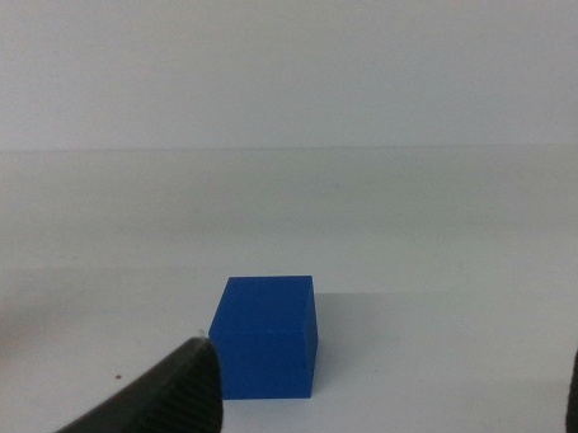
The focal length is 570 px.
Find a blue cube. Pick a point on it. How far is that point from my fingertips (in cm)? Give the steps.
Where the fingertips would meet: at (391, 386), depth ≈ 11.9 cm
Blue cube: at (264, 323), depth ≈ 29.5 cm
Forward = object depth − fingertip depth = 29.5 − 11.9 = 17.6 cm
Right of the fingertips ≈ -5.4 cm
Down from the fingertips ≈ 1.5 cm
Distance = √(forward² + right² + down²) = √(17.6² + (-5.4)² + 1.5²) = 18.5 cm
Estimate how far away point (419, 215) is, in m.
0.50
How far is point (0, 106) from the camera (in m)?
0.61
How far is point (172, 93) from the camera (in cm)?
60.1
